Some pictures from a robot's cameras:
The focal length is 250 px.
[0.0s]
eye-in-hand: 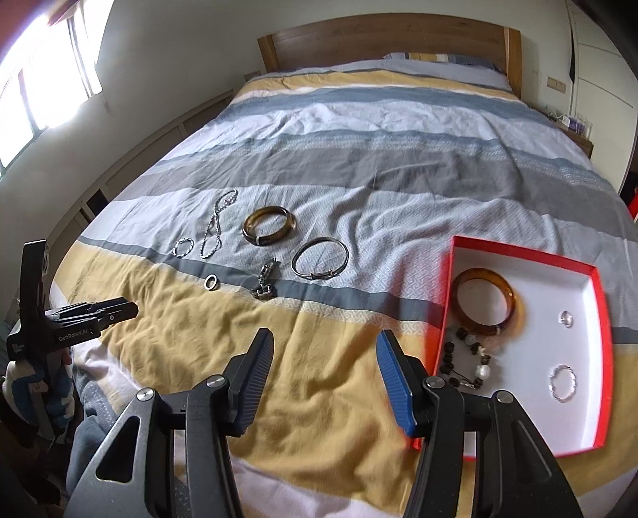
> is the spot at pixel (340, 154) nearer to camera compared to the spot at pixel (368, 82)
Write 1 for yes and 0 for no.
1
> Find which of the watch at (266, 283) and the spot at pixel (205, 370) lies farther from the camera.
The watch at (266, 283)
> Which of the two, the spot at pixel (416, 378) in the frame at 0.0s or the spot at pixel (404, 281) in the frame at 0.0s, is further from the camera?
The spot at pixel (404, 281) in the frame at 0.0s
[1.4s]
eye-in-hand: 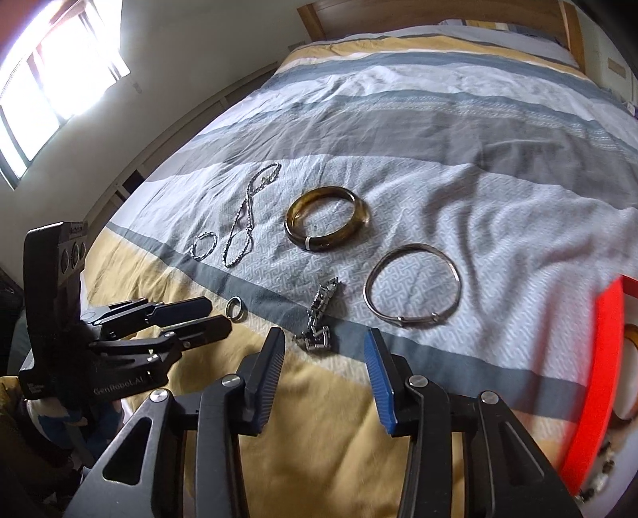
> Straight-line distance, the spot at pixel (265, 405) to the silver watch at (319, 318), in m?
0.102 metres
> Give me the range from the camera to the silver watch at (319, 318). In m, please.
0.171 metres
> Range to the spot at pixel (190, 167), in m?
0.498 metres
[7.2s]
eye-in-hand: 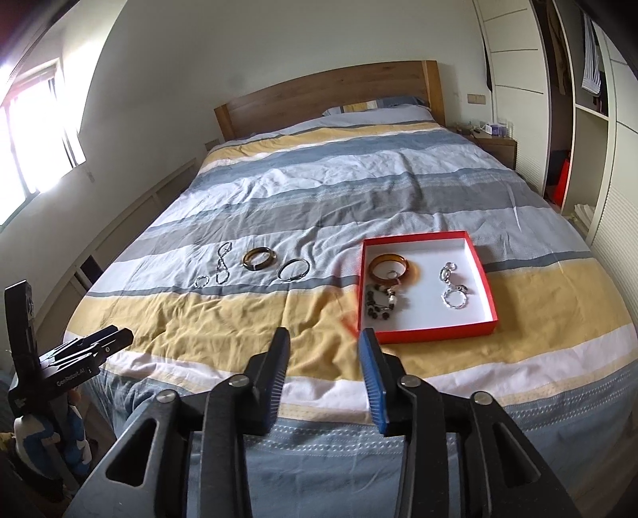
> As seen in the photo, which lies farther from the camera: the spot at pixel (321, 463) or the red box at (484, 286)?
The red box at (484, 286)
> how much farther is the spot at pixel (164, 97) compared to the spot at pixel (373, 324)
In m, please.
1.127 metres
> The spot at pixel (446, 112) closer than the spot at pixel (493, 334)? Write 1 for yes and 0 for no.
0
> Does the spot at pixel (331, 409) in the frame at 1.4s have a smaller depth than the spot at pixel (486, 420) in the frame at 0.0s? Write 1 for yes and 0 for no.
0
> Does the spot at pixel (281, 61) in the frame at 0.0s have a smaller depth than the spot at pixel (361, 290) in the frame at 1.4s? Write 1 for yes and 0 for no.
0
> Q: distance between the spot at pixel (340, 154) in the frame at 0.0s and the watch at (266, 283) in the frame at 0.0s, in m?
0.313 metres
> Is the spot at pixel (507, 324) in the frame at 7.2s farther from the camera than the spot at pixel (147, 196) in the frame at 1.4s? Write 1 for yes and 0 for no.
0
